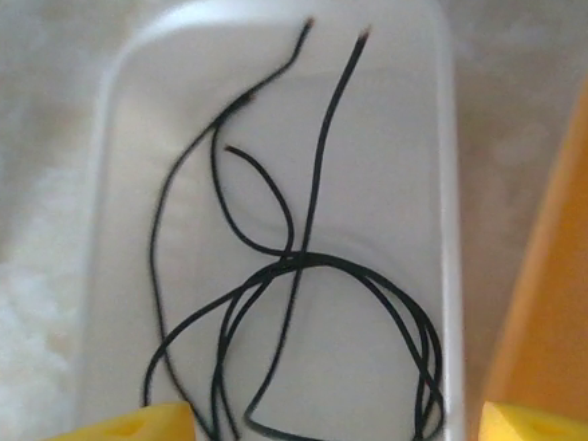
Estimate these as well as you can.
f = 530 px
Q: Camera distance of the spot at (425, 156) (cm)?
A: 25.0 centimetres
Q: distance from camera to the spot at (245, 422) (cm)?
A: 26.0 centimetres
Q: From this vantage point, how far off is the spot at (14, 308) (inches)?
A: 13.2 inches
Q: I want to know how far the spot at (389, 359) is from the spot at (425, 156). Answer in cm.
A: 9.8 centimetres
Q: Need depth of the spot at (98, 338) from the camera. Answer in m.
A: 0.238 metres
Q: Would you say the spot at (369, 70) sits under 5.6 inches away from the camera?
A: No
